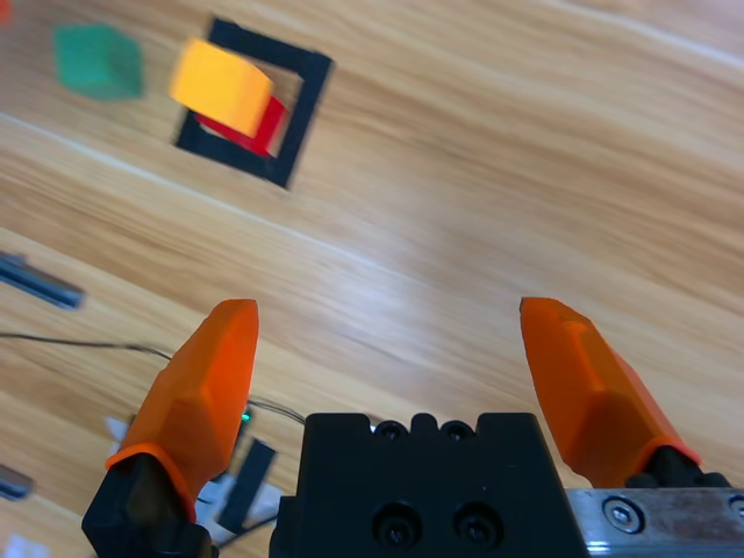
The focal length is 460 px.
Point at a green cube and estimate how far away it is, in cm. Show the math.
Pixel: (99, 61)
Edges: (98, 23), (98, 99)
Apparent span = 99 - 23 = 76 px
Actual span ≈ 5.4 cm
Distance = focal length × actual span / apparent span = 460 × 5.4 / 76 = 32.7 cm
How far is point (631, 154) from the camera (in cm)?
31.5
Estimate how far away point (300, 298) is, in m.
0.36
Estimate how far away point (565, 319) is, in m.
0.13
